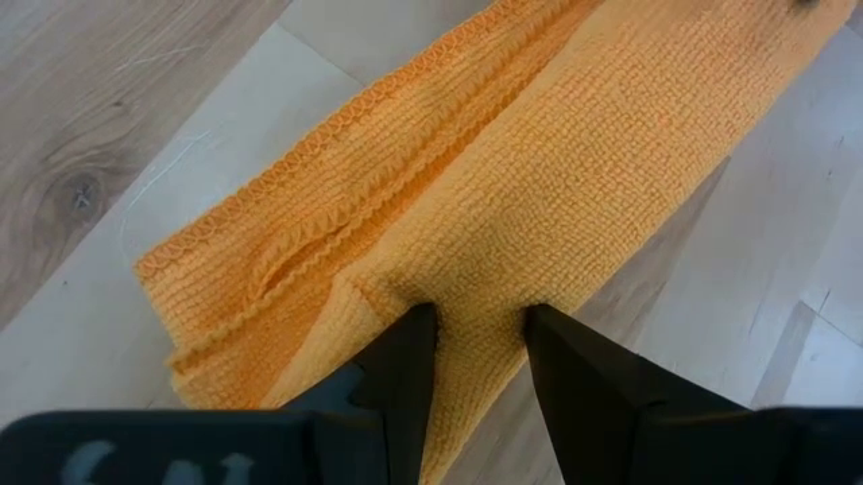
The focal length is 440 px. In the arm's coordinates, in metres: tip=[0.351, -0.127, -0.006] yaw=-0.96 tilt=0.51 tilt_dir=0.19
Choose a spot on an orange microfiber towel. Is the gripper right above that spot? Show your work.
Orange microfiber towel: at (472, 194)
Going straight down, the gripper lands at: (475, 323)
Error right in the image ≈ -0.004 m
Error up in the image ≈ 0.029 m
Image right, in the arm's axes = (cos(yaw), sin(yaw)) = (cos(-0.96), sin(-0.96)) = (0.574, -0.819)
Image up, in the arm's axes = (-sin(yaw), cos(yaw)) = (0.819, 0.574)
Move = error right * image right + error up * image up = -0.004 * (0.574, -0.819) + 0.029 * (0.819, 0.574) = (0.021, 0.020) m
Target = tip + move = (0.351, -0.127) + (0.021, 0.020) = (0.372, -0.107) m
Distance to move = sqrt(0.021^2 + 0.020^2) = 0.029 m
Lined up (within 0.02 m)? 0.029 >= 0.02, so no
